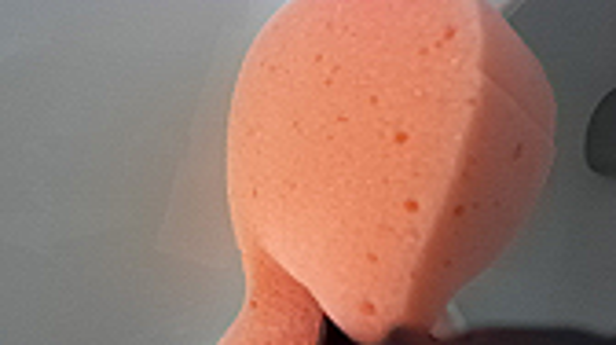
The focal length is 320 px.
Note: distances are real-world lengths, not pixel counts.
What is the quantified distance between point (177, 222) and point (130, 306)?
63 mm

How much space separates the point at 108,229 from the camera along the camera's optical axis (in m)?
0.197

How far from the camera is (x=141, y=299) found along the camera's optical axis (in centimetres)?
20.8

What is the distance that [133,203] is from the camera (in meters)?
0.197

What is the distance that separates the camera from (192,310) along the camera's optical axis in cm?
21.9

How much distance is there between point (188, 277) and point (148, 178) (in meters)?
0.072

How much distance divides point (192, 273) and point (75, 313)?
7.2 centimetres

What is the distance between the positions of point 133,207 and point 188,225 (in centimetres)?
3.5

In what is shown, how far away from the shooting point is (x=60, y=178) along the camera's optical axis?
0.183 metres

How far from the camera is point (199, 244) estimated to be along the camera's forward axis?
0.700ft

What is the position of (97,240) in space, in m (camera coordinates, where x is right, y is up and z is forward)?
(-0.124, -0.040, 0.196)

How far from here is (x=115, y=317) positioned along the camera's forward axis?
204 millimetres

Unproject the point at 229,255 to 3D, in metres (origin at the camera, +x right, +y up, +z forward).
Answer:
(-0.048, -0.055, 0.220)

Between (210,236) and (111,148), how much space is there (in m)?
0.081

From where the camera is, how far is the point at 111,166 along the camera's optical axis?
19.0 cm

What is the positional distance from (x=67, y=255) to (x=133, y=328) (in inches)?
2.47

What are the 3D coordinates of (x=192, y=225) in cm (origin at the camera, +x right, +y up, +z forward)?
(-7.0, -3.3, 20.9)

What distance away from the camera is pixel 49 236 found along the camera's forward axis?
0.616ft
